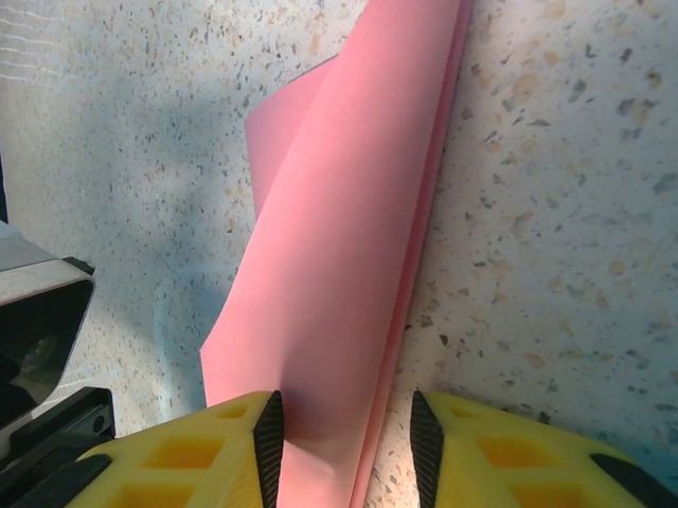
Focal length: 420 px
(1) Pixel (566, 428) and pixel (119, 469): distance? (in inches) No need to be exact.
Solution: 3 in
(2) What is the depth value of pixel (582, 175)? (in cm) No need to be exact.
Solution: 7 cm
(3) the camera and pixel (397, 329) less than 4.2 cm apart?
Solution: No
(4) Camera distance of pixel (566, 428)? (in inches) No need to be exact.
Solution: 3 in
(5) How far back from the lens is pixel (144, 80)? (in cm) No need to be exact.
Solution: 19 cm
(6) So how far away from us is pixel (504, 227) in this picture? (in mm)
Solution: 79 mm
